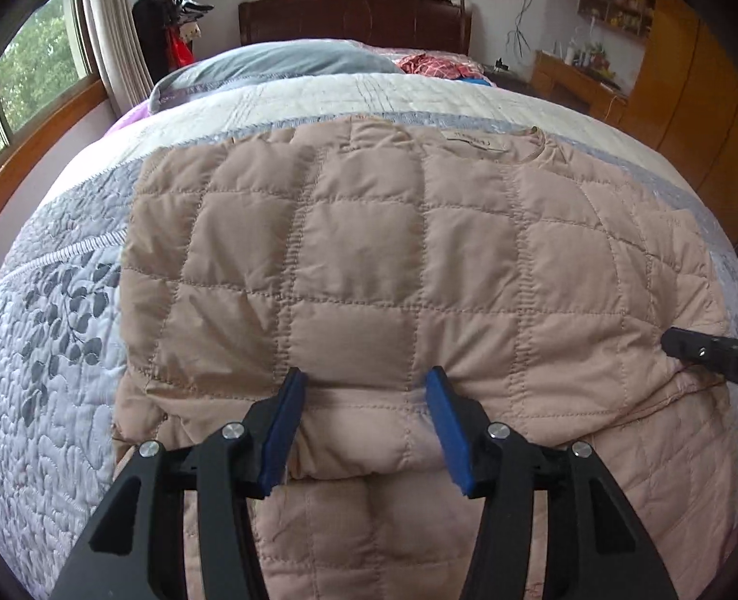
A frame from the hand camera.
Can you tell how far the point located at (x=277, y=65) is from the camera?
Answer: Approximately 52.5 cm.
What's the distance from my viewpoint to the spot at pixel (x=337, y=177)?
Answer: 13.7 cm from the camera.
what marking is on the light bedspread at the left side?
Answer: dark grey leafy sprigs
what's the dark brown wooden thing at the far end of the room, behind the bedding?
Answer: a headboard
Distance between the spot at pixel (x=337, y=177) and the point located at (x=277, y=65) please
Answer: About 67.4 cm apart.
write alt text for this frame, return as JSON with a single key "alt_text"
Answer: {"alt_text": "Wrist camera view of black and blue gripper fingers over a folded tan quilted garment on a bed, with a window at left and wooden furniture in the background"}
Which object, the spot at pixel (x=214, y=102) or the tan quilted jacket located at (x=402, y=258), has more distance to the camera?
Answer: The spot at pixel (x=214, y=102) is more distant.
